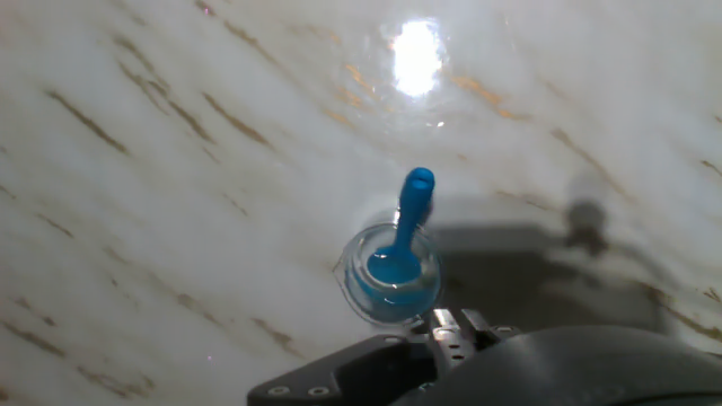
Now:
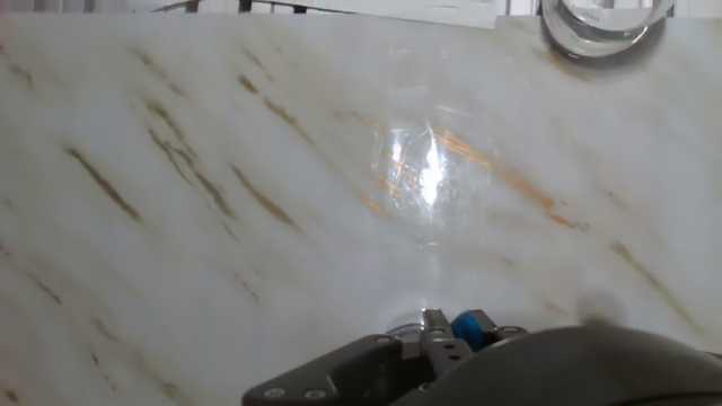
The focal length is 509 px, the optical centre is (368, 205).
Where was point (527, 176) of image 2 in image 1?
[475, 76]
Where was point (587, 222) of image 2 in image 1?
[531, 114]
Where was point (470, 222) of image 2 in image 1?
[427, 124]
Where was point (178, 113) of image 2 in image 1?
[143, 46]
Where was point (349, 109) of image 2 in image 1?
[305, 27]
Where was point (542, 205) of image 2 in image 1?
[490, 102]
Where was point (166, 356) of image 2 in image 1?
[174, 268]
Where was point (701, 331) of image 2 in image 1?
[631, 199]
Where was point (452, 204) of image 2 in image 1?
[410, 109]
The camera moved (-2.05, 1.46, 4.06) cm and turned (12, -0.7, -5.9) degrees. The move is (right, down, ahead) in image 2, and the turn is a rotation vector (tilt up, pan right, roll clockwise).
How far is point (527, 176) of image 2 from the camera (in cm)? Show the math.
Same point in image 1: (475, 76)
Lens distortion: small
Corrected for the turn = (475, 76) rotated by (-12, 0.7, 5.9) degrees = (485, 196)
Disparity in x = 485 - 527 = -42 px
Pixels from centre = 485 - 368 = 117 px
Depth = (focal length · move right - pixels from centre · move ahead) / disparity = (509 · (-2.05) - 117 · 4.06) / (-42) = (-1043.45 - 475.02) / (-42) = -1518.47 / (-42) = 36.2 cm
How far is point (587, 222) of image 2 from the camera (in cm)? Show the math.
Same point in image 1: (531, 114)
Lens distortion: small
Corrected for the turn = (531, 114) rotated by (-12, 0.7, 5.9) degrees = (539, 239)
Disparity in x = 539 - 587 = -48 px
Pixels from centre = 539 - 368 = 171 px
Depth = (focal length · move right - pixels from centre · move ahead) / disparity = (509 · (-2.05) - 171 · 4.06) / (-48) = (-1043.45 - 694.26) / (-48) = -1737.71 / (-48) = 36.2 cm
